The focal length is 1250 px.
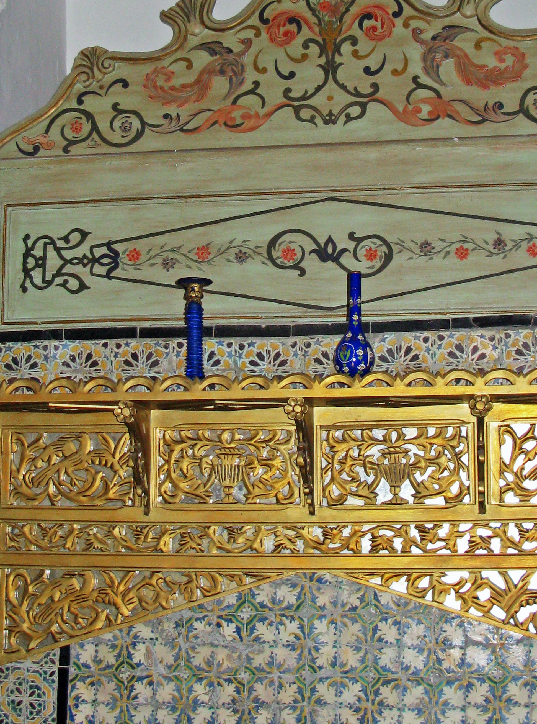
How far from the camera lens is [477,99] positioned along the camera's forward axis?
3398 mm

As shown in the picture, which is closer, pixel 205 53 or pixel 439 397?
pixel 439 397

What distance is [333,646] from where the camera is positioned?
3120mm

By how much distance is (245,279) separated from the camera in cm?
338

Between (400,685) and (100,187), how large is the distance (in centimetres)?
155

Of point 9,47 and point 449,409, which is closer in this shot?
point 449,409

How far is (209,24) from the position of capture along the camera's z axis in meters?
3.56

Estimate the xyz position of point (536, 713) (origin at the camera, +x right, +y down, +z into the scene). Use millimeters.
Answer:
(640, 832, 3045)

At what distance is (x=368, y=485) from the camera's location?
10.2ft

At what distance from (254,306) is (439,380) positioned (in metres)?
0.66

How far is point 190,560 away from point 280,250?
0.85m

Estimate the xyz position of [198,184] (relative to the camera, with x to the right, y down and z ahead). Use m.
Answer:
(-0.19, -0.50, 3.46)

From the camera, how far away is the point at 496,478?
3.04 meters

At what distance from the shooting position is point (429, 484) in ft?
10.0

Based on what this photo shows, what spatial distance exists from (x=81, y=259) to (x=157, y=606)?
3.19ft

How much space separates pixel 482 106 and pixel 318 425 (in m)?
1.02

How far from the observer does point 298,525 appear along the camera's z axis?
10.2 feet

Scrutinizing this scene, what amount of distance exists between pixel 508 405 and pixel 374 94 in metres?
1.00

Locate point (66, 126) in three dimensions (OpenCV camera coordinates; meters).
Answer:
(-0.58, -0.68, 3.55)

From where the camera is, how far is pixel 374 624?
311 centimetres
